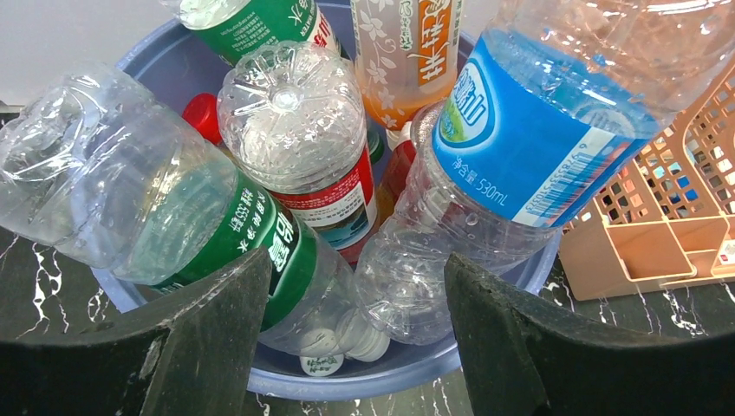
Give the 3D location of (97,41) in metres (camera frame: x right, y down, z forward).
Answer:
(-0.315, -0.204, 0.443)

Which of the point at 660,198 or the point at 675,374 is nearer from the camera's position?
the point at 675,374

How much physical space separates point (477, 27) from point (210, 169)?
19.46 inches

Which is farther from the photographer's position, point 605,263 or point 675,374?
point 605,263

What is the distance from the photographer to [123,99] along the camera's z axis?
0.376 feet

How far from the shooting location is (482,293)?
0.331 ft

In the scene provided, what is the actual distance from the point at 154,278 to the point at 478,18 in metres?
0.521

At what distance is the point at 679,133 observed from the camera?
48.7 centimetres

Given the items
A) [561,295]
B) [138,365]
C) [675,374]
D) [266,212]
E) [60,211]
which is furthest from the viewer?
[561,295]

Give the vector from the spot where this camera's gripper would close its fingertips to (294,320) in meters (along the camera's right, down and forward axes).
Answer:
(-0.027, 0.028, 0.012)

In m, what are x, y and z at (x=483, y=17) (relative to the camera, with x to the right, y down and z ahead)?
(0.165, -0.262, 0.502)

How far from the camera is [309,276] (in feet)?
0.539

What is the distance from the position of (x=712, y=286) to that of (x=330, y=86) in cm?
60.3

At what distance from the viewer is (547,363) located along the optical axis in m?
0.065

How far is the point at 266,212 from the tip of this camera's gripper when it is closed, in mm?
40

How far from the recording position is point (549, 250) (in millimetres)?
175

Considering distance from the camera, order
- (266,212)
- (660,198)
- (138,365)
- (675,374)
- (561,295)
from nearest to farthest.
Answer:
(675,374)
(138,365)
(266,212)
(561,295)
(660,198)

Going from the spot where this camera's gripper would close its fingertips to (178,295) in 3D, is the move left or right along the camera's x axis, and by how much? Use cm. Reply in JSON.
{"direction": "left", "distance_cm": 4.6}

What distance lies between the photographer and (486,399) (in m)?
0.098

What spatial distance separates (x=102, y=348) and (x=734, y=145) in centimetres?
70.9

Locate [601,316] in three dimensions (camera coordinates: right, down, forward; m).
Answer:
(0.296, 0.129, 0.456)

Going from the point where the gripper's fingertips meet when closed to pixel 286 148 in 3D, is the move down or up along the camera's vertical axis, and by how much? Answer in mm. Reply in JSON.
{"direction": "up", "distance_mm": 45}

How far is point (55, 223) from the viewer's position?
109 mm

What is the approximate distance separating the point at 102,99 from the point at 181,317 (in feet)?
0.248

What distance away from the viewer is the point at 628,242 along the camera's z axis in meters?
0.463

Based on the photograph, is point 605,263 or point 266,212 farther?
point 605,263

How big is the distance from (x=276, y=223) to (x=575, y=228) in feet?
1.391
